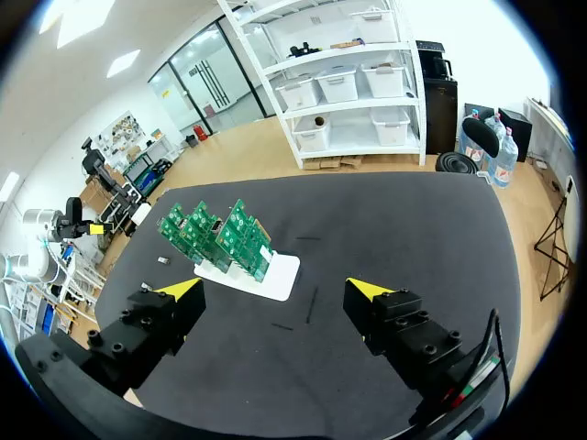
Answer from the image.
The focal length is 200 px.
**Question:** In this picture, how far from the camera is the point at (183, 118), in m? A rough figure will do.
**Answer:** 4.01 metres.

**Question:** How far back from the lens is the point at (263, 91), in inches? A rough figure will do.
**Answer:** 116 inches.

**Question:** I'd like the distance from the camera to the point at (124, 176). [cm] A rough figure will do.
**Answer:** 291 centimetres.

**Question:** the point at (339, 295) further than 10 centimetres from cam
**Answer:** Yes.

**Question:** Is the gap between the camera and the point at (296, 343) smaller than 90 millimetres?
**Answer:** No.

